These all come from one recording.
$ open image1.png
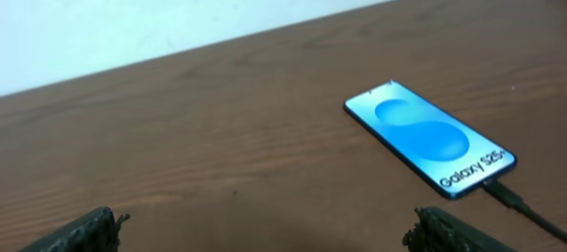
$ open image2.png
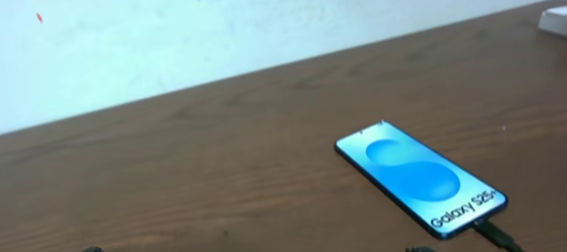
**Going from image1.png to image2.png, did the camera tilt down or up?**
Up.

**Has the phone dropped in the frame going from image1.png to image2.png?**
Yes.

